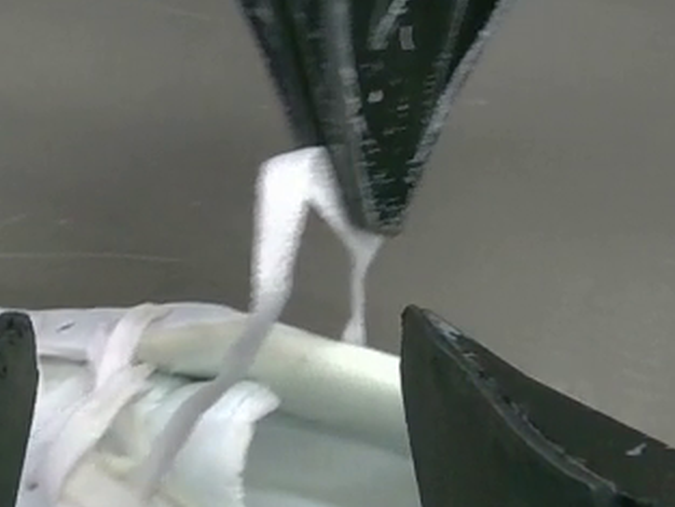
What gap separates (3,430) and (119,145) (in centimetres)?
23.8

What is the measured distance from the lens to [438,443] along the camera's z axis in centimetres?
12.7

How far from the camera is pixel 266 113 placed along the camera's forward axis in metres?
0.356

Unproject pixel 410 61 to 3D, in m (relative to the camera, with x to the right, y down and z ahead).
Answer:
(0.013, -0.035, 0.154)

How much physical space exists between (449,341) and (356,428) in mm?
111

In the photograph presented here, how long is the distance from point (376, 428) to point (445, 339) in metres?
0.107

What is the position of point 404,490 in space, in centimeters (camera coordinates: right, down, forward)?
(1.9, 7.0, 25.9)

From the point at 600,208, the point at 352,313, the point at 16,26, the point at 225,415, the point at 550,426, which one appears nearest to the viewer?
the point at 550,426

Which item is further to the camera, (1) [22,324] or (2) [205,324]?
(2) [205,324]

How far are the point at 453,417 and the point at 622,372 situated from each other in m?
0.216

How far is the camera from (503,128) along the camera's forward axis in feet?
1.181

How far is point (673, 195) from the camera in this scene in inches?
13.81

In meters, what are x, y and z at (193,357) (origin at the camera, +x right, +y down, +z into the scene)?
(-0.034, 0.024, 0.195)

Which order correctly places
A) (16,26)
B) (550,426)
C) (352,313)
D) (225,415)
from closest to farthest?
1. (550,426)
2. (225,415)
3. (352,313)
4. (16,26)

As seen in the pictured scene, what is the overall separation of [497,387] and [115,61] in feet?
0.980

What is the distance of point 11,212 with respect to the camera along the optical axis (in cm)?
32.8

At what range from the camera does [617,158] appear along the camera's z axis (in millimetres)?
356

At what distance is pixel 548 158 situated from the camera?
35.5 centimetres

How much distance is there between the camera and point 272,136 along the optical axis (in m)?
0.351

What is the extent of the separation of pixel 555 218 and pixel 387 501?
0.140 meters

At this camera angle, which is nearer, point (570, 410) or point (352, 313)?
point (570, 410)

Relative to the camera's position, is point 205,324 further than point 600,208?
No

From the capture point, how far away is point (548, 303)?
1.071 ft
